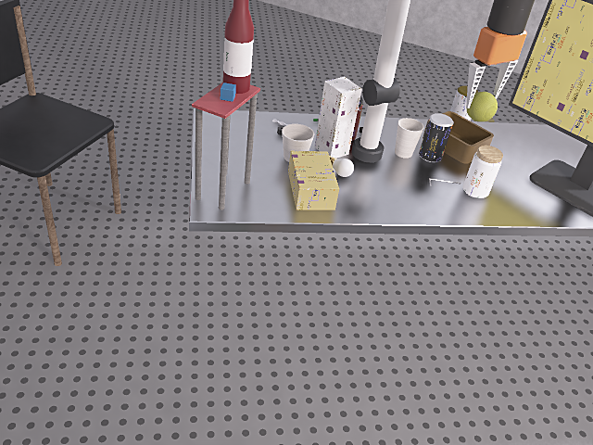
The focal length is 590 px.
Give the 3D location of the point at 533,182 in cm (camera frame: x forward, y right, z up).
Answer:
(162.2, 65.0, 11.1)

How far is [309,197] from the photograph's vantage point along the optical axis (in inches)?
54.76

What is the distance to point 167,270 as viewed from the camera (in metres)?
2.383

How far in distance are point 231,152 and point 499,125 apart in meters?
0.872

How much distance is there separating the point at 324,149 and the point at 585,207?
69.9 centimetres

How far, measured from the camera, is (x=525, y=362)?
2.234 m

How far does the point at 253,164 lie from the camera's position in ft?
5.040

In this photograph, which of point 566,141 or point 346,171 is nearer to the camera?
point 346,171

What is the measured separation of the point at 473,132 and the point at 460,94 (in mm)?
118

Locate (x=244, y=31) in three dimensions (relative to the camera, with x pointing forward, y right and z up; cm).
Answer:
(119.9, -10.6, 38.9)

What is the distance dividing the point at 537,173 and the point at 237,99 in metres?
0.893

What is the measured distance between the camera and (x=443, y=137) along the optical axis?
5.216 feet

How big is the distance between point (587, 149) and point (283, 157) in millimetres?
807

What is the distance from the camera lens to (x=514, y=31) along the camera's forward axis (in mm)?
1091

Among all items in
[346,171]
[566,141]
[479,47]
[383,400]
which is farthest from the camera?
[383,400]

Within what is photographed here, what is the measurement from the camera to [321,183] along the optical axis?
1396 millimetres

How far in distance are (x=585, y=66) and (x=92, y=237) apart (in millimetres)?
1922

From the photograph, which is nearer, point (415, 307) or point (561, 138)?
point (561, 138)

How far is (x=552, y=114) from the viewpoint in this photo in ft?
5.226

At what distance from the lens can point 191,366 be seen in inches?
80.48

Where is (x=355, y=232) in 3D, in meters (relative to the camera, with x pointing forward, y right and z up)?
(1.412, 0.141, -0.023)

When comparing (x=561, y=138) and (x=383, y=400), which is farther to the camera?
(x=383, y=400)

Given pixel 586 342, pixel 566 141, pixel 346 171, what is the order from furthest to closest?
pixel 586 342 > pixel 566 141 > pixel 346 171
